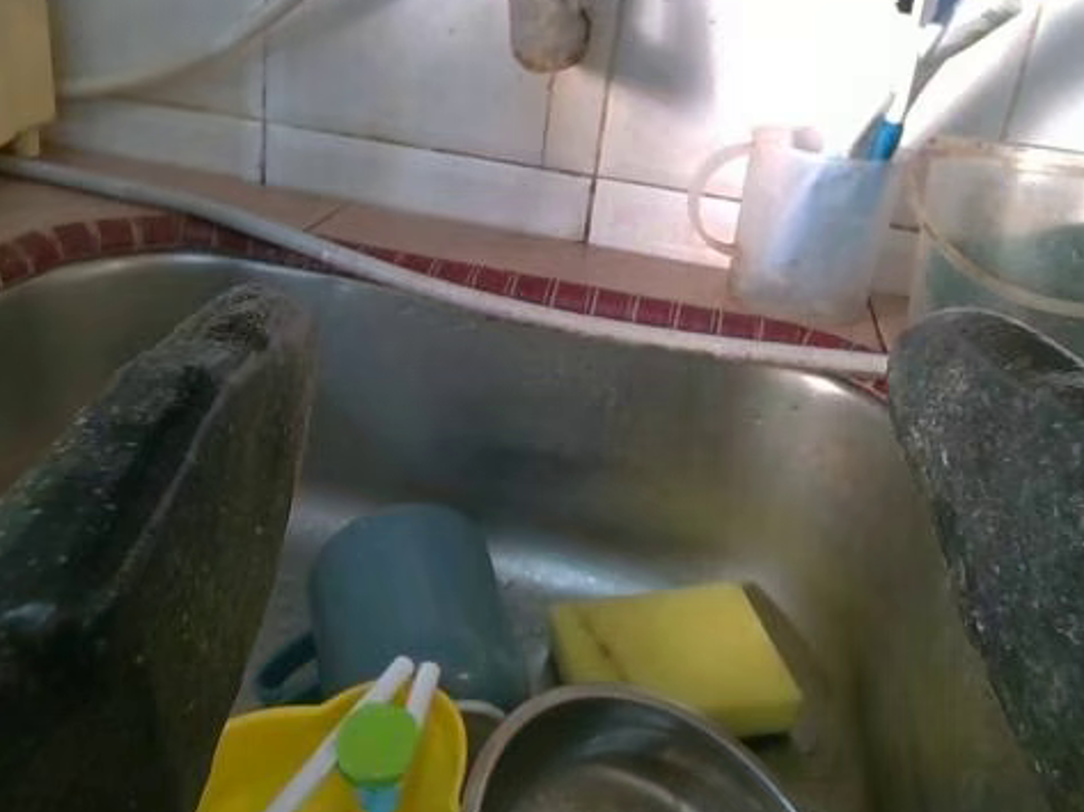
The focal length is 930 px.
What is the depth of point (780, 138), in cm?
43.1
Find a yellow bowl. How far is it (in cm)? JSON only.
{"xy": [321, 794], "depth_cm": 26.5}
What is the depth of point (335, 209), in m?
0.496
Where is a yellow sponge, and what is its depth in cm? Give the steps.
Position in the image: (672, 654)
Opposite edges: (568, 681), (777, 654)
Apparent size = √((777 - 568)² + (681 - 654)²) = 211 px
Real size ≈ 9.2 cm
Distance = focal length × real size / apparent size = 930 × 9.2 / 211 = 40.5 cm
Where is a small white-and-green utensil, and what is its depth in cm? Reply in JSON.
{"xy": [376, 737], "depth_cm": 27.9}
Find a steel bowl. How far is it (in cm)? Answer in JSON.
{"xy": [624, 790], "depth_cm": 33.1}
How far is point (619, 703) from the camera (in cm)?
33.4
